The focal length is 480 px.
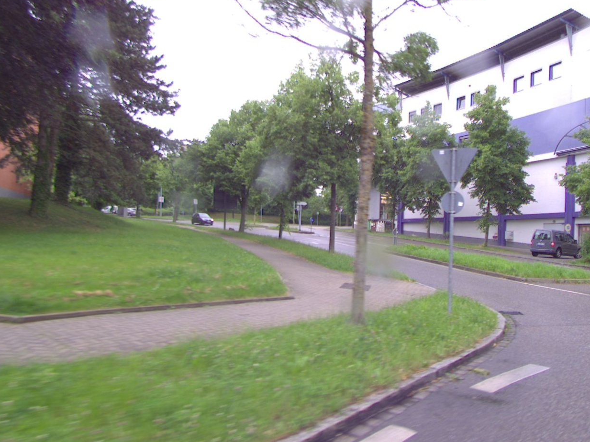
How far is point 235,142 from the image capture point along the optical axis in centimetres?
3952

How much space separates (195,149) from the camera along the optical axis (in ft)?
129

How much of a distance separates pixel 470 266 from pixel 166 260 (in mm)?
13437

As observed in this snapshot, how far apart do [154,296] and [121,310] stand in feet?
2.57

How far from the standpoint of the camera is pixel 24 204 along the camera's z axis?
25.6m

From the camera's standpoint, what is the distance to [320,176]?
2007cm

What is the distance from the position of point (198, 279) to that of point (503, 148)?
32271 millimetres

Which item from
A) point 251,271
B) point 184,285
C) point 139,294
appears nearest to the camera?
point 139,294

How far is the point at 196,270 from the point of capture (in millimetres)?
10135

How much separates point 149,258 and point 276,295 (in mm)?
3725

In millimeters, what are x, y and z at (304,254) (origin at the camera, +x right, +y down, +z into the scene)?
(442, 1452, 21294)

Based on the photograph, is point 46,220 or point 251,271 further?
point 46,220

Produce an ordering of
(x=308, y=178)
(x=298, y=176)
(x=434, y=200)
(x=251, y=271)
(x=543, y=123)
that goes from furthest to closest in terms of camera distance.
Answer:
1. (x=434, y=200)
2. (x=543, y=123)
3. (x=298, y=176)
4. (x=308, y=178)
5. (x=251, y=271)

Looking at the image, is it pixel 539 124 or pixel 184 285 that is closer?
pixel 184 285

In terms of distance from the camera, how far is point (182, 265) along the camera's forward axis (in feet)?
35.0

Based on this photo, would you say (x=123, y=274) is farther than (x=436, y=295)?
No

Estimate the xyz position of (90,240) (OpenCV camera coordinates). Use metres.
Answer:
(-7.14, 0.65, 16.88)

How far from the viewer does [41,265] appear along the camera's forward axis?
8.87 m

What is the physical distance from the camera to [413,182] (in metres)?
44.8

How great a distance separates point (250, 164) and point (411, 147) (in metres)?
20.2

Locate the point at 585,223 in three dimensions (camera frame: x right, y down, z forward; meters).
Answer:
(23.28, 0.17, 37.12)

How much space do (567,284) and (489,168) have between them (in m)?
22.9

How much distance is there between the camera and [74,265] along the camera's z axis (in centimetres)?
910
